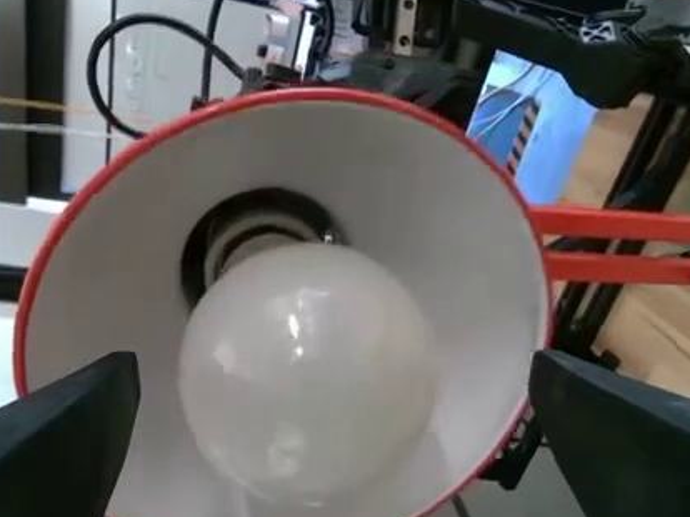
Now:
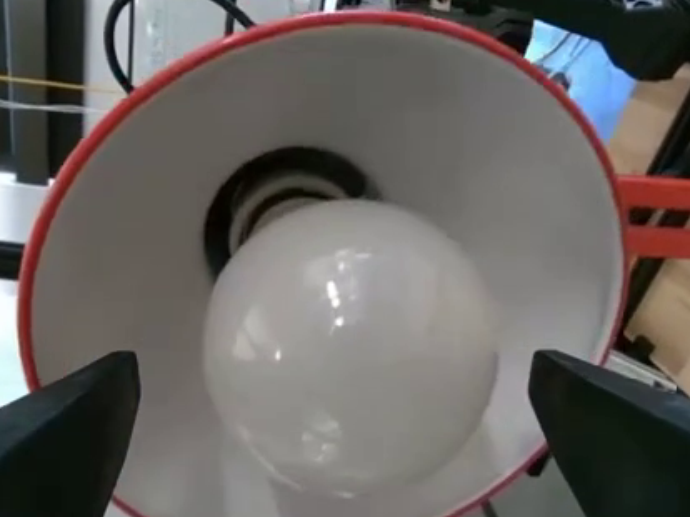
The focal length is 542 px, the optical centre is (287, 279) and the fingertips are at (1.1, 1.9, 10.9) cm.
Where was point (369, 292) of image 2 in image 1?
[326, 326]
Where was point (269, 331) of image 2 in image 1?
[238, 357]
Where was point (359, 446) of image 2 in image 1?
[320, 459]
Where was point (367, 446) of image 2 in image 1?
[328, 459]
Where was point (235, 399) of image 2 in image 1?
[208, 418]
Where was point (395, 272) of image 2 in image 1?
[349, 309]
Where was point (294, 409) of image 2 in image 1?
[260, 427]
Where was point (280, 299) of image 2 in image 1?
[249, 330]
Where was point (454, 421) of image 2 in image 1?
[400, 437]
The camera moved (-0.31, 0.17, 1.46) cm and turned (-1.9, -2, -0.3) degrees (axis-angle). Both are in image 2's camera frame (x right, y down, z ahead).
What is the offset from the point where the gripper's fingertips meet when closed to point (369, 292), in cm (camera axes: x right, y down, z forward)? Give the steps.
Same point in image 1: (326, 326)
Lens distortion: small
With the camera's turn undone = (326, 326) rotated by (1.9, 2, 0.3) degrees = (345, 308)
Disparity in x = 345 - 369 = -24 px
Pixels from centre = 345 - 287 = 58 px
Depth = (focal length * move right - pixels from centre * move ahead) / disparity = (542 * (-0.31) - 58 * 1.46) / (-24) = (-168.02 - 84.68) / (-24) = -252.7 / (-24) = 10.5 cm
Right of the camera = (x - centre x) * depth / focal length = (369 - 287) * 10.5 / 542 = 1.6 cm
Down from the camera = (y - centre y) * depth / focal length = (292 - 279) * 10.5 / 542 = 0.3 cm
From the fingertips = (right, down, depth) - fingertips = (1.6, 0.3, 10.5) - (1.1, 1.9, 10.9) = (0.5, -1.6, -0.4) cm
Between the fingers? maybe
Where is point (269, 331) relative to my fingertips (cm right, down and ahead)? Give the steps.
Same point in image 1: (238, 357)
Lens distortion: small
With the camera's turn undone = (238, 357) rotated by (1.9, 2, 0.3) degrees = (257, 338)
Disparity in x = 257 - 269 = -12 px
Pixels from centre = 257 - 287 = -30 px
Depth = (focal length * move right - pixels from centre * move ahead) / disparity = (542 * (-0.31) - (-30) * 1.46) / (-12) = (-168.02 - (-43.8)) / (-12) = -124.22 / (-12) = 10.4 cm
Right of the camera = (x - centre x) * depth / focal length = (269 - 287) * 10.4 / 542 = -0.3 cm
Down from the camera = (y - centre y) * depth / focal length = (331 - 279) * 10.4 / 542 = 1.0 cm
From the fingertips = (right, down, depth) - fingertips = (-0.3, 1.0, 10.4) - (1.1, 1.9, 10.9) = (-1.4, -0.9, -0.5) cm
Between the fingers? maybe
